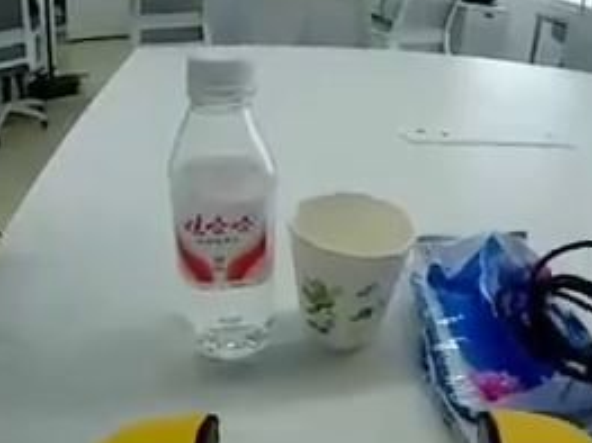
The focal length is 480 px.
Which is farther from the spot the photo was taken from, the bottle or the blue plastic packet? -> blue plastic packet
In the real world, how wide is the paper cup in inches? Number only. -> 2.3
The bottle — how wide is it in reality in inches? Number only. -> 1.9
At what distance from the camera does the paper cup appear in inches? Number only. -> 9.7
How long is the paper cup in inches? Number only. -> 3.8
